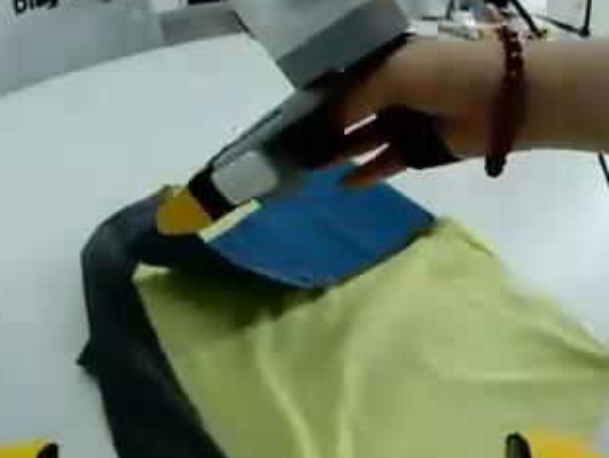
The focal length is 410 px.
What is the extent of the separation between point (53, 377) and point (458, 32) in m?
1.44

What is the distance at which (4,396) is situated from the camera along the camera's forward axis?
0.767 ft

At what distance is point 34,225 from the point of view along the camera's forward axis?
39.3 centimetres

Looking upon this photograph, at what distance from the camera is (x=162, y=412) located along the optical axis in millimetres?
228

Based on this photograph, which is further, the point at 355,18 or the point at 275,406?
the point at 275,406

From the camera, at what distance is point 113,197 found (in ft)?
1.42

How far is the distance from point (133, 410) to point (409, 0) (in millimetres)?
2029

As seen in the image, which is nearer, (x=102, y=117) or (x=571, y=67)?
(x=571, y=67)

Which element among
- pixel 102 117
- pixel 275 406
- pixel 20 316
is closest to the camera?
pixel 275 406

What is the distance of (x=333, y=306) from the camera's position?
318 millimetres

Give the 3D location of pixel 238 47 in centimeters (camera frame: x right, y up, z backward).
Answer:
(-15.5, 45.4, -95.2)

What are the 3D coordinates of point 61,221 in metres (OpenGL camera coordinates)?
(-0.266, 0.013, -0.399)

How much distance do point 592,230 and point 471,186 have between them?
0.564ft

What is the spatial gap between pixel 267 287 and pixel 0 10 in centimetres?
255.1

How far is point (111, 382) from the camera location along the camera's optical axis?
0.792 feet

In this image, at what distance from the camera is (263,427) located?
0.24 m

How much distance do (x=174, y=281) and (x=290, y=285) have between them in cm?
9.8

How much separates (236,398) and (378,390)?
0.10 m

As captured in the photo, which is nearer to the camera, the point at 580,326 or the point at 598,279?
the point at 580,326

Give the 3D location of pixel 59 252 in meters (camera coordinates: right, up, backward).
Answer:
(-0.244, -0.020, -0.361)

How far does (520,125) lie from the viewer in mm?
164

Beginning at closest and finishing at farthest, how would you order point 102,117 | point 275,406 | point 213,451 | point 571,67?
point 571,67 < point 213,451 < point 275,406 < point 102,117

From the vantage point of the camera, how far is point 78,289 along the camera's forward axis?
0.32 metres
